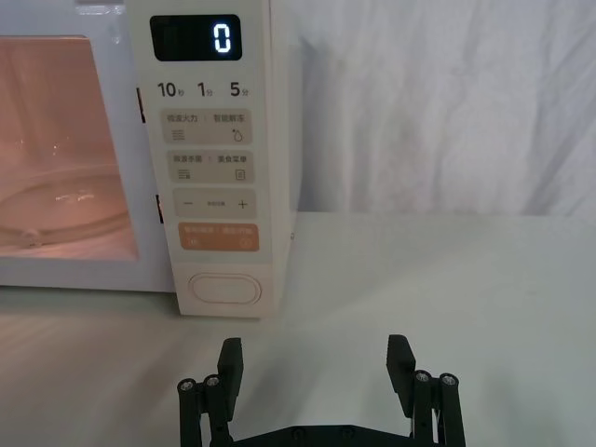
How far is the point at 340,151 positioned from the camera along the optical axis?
0.57 meters

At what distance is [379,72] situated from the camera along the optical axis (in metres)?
0.51

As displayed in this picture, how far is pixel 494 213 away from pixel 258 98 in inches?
19.74

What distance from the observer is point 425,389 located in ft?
0.47

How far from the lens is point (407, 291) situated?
357 mm

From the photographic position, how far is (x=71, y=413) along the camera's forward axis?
0.24 m

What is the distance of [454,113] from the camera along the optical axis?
53.2 centimetres

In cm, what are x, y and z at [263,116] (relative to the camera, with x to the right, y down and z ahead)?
(-2.1, -6.8, 22.9)

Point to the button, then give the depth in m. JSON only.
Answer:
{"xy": [224, 290], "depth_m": 0.290}

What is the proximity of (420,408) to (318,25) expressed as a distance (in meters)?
0.49

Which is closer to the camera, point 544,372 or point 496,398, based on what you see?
point 496,398

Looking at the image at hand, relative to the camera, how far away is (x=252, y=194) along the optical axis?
0.25 metres

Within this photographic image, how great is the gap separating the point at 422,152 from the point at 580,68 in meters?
0.23

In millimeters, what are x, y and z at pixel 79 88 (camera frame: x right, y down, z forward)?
(-317, -201, 528)

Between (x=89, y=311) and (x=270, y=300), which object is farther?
(x=89, y=311)

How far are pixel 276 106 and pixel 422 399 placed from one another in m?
0.18

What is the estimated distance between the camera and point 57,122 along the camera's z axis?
549 mm

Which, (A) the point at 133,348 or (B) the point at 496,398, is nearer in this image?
(B) the point at 496,398
